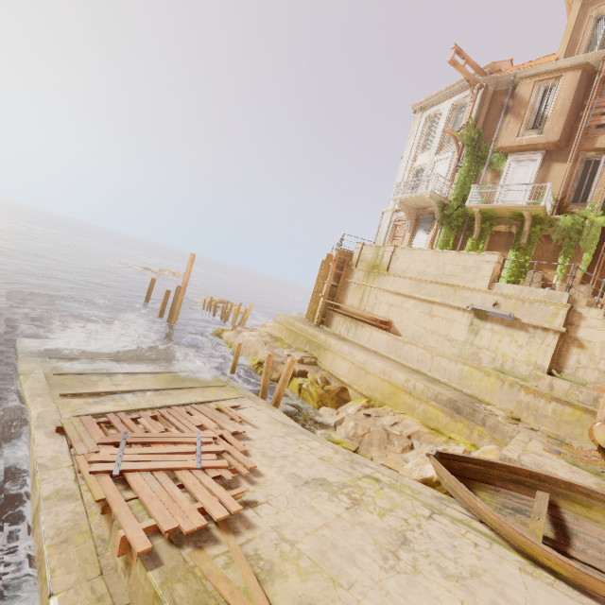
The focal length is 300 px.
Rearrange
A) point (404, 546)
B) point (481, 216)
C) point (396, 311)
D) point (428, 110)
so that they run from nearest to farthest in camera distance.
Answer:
point (404, 546), point (396, 311), point (481, 216), point (428, 110)

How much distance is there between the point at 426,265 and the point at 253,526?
1290cm

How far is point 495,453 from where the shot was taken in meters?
7.81

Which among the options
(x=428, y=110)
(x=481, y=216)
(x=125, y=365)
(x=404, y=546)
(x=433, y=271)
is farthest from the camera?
(x=428, y=110)

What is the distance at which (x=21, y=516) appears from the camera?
583 cm

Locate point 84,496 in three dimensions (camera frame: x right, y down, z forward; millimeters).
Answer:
(-3998, 3565, 5551)

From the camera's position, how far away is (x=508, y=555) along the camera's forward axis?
529 cm

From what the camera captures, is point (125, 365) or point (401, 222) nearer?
point (125, 365)

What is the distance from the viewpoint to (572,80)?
50.9 ft

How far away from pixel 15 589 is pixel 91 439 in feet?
8.20

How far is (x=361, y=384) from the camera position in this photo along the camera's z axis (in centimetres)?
1350

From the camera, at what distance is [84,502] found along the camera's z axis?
17.8 feet

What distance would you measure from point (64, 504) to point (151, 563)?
2.45m

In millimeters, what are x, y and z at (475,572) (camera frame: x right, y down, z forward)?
(2742, 4290, 4809)

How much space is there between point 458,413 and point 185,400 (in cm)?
942

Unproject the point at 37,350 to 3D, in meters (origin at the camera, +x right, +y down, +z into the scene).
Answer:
(-10.35, 1.86, 11.81)

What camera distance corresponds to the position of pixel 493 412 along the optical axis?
10.0 meters

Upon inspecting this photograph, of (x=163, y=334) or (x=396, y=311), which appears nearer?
(x=396, y=311)

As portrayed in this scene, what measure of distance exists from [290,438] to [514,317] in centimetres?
908

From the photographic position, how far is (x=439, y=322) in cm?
1342

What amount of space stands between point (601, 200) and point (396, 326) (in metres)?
11.4

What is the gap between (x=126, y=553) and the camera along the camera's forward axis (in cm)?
430

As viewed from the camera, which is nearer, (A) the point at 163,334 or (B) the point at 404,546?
(B) the point at 404,546
